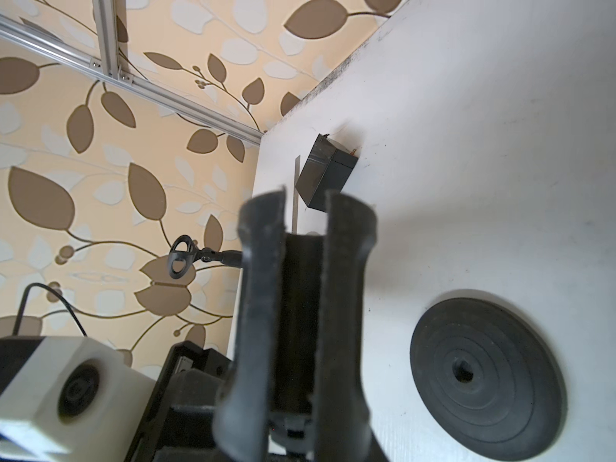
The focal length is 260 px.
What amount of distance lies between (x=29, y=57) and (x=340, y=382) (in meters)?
0.92

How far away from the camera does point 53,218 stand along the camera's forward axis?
1.852 feet

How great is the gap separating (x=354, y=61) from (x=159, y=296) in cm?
69.2

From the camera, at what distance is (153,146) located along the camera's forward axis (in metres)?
0.69

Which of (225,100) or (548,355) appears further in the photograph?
(225,100)

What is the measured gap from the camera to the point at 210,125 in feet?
2.52

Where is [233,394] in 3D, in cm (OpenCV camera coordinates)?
(-1.7, 3.6, 6.0)

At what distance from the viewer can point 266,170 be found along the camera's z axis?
28.06 inches

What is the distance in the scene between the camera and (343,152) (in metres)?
0.39

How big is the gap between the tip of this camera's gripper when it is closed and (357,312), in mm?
46

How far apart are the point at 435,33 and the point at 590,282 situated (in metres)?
0.30

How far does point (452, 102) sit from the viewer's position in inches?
11.72

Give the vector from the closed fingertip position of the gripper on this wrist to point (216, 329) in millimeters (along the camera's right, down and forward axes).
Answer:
(-268, 223, 664)

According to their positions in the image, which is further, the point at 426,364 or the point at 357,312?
the point at 426,364

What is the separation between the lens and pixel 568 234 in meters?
0.20

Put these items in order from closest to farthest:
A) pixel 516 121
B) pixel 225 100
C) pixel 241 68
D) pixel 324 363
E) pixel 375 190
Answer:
pixel 324 363
pixel 516 121
pixel 375 190
pixel 241 68
pixel 225 100

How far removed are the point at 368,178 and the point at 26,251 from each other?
0.74m

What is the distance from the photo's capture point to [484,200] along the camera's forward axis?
0.25m

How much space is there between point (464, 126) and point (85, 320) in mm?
818

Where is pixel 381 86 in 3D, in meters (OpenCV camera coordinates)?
(0.110, -0.203, 0.395)

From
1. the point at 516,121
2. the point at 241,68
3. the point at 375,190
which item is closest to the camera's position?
the point at 516,121

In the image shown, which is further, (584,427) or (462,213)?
(462,213)

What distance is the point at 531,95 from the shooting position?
23.8cm

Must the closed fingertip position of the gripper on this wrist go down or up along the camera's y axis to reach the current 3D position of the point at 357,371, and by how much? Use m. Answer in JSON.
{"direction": "up", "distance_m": 0.018}

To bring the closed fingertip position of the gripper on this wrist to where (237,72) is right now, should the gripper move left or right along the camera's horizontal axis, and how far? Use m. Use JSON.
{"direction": "left", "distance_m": 0.158}

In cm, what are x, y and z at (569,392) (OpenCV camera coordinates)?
(17.9, 10.4, 19.1)

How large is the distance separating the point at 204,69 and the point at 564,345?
718mm
